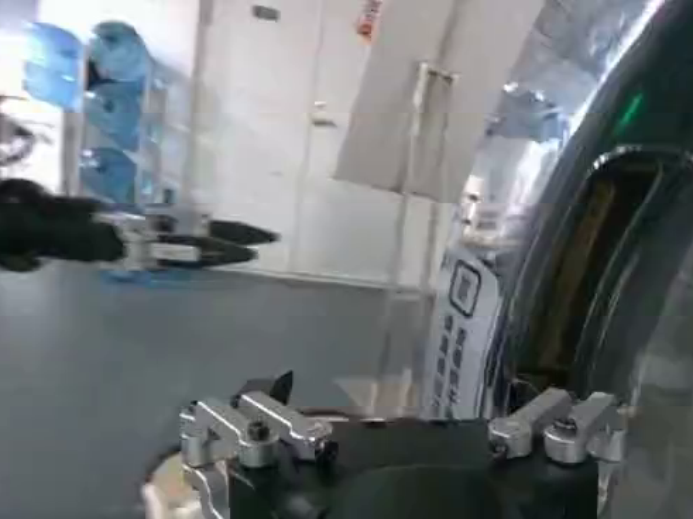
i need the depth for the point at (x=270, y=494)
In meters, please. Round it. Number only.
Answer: 0.12
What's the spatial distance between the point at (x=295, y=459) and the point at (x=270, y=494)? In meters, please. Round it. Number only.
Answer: 0.01
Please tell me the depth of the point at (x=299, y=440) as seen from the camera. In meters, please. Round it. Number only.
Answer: 0.13
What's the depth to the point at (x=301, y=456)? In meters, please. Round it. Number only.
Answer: 0.13
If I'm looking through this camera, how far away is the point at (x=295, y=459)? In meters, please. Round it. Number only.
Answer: 0.13
